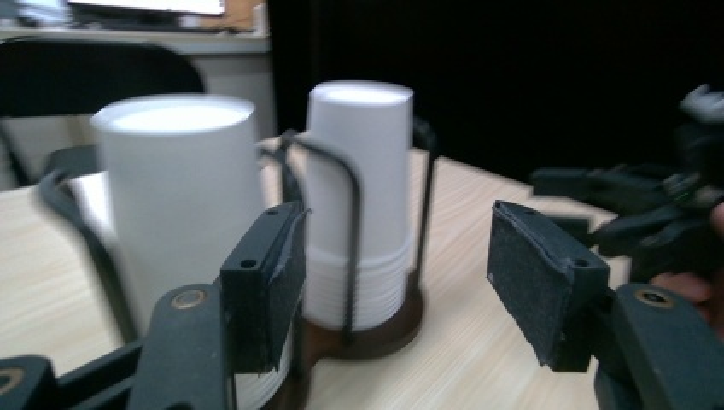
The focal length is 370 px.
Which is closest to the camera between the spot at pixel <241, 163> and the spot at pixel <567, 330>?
The spot at pixel <567, 330>, I think.
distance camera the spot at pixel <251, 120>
Maybe 148 mm.
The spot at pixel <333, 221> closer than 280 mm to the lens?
yep
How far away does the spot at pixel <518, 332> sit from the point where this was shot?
259 mm.
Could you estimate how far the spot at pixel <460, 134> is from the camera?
It's roughly 1222 mm from the lens.
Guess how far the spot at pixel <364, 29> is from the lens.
I'd estimate 1359 mm.
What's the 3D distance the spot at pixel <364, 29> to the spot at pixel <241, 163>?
roughly 1373 mm
